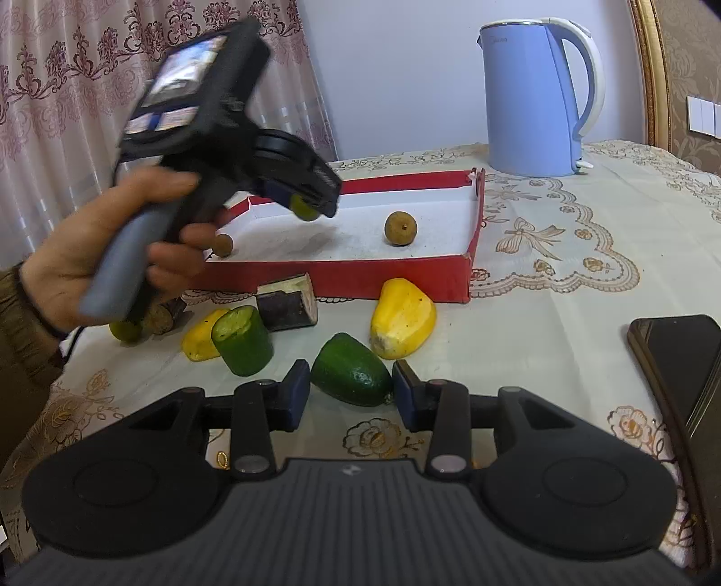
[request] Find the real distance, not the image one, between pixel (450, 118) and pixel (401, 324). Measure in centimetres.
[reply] 112.5 cm
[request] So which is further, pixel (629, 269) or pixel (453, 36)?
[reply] pixel (453, 36)
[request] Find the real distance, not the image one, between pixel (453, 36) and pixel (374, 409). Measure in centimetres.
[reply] 119.9 cm
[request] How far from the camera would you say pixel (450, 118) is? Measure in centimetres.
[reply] 105.9 cm
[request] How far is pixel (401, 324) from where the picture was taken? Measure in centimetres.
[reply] 17.9 cm
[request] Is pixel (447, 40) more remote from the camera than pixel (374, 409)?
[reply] yep
